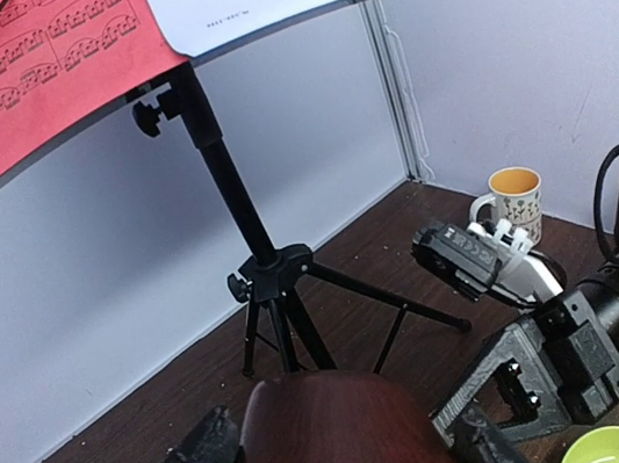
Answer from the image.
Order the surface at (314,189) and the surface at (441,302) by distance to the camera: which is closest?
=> the surface at (441,302)
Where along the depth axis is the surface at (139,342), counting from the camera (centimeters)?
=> about 66.1cm
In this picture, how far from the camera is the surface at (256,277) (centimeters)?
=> about 32.2cm
